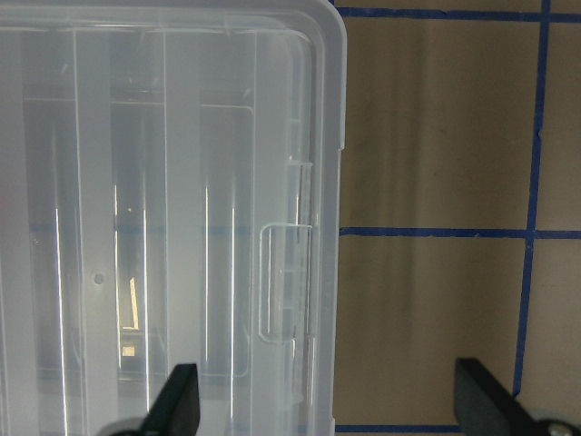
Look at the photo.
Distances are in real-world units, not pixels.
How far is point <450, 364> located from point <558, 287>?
Approximately 15.5 cm.
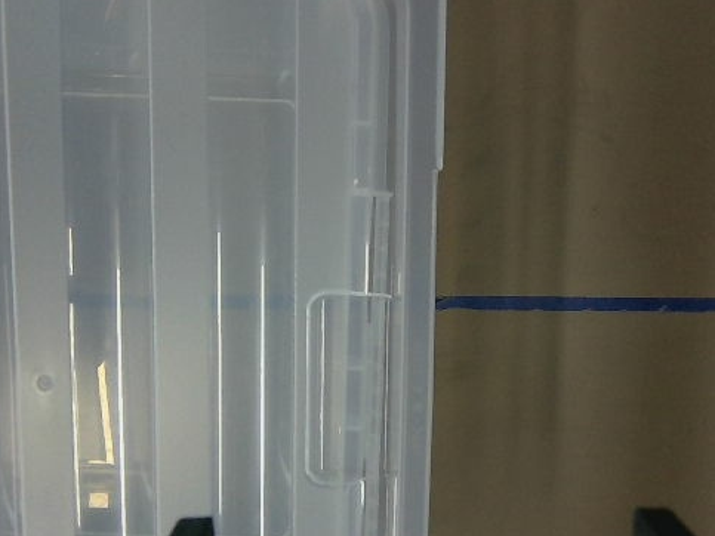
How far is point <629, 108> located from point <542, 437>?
Approximately 23.7 cm.
